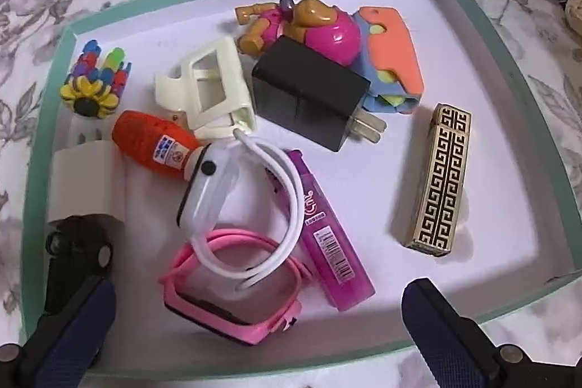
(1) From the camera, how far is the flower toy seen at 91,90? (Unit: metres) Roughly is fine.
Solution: 0.18 metres
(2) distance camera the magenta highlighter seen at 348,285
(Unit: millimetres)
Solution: 144 millimetres
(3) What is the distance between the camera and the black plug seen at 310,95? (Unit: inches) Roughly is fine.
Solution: 6 inches
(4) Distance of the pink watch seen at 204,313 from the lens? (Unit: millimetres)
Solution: 139 millimetres
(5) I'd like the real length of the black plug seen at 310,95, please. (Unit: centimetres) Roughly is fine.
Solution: 7 centimetres
